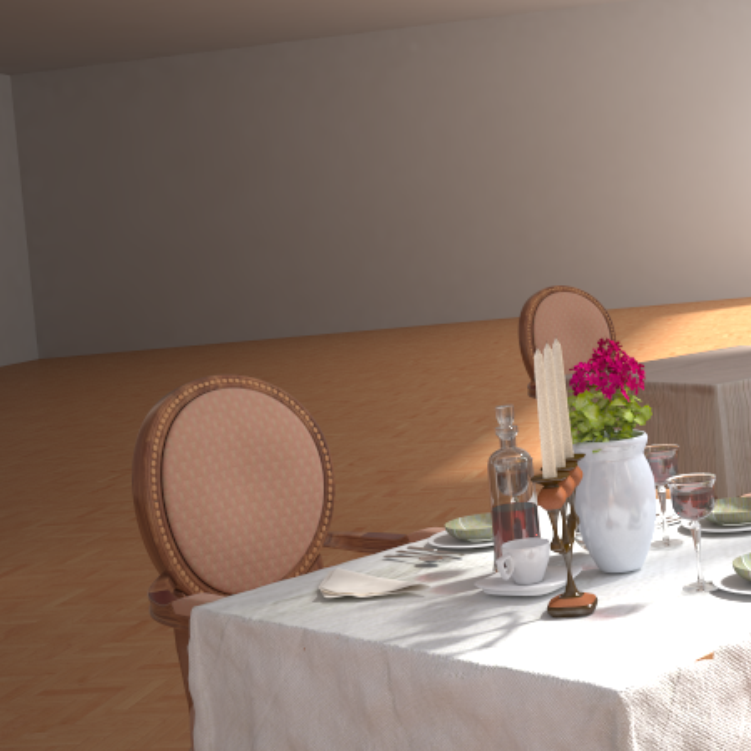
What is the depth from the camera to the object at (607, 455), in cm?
194.1
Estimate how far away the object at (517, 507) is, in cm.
199.0
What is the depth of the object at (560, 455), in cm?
176.2
